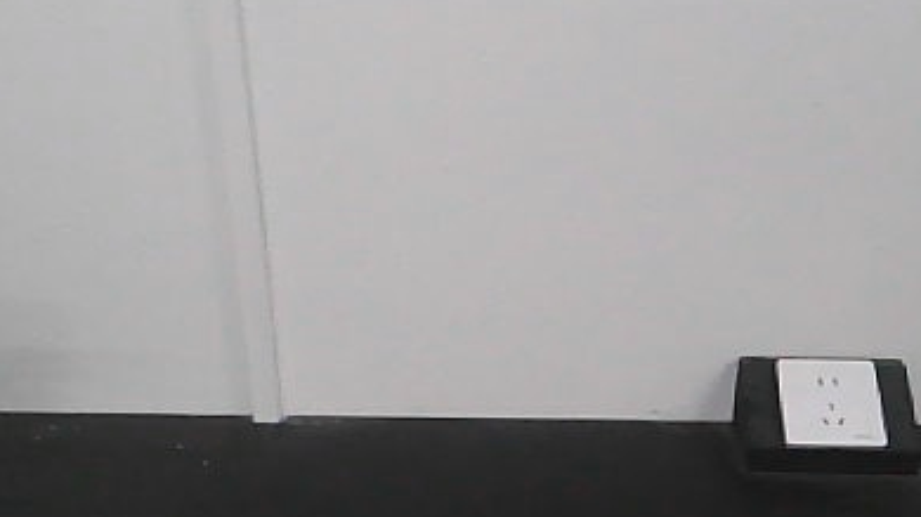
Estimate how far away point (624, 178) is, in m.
0.986
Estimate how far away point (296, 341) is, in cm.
106.3
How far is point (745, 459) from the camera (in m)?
1.008
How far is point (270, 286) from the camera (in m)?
1.029
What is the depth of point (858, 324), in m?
1.035
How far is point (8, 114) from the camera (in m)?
0.992
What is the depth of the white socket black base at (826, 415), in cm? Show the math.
Actual size ≈ 10.4 cm
Edges: (826, 357), (826, 473)
Size in pixels = 473 − 357 = 116 px
Focal length ≈ 1160 px
Distance from the camera = focal length × actual size ÷ size in pixels = 1160 × 10.4 ÷ 116 = 104.0 cm
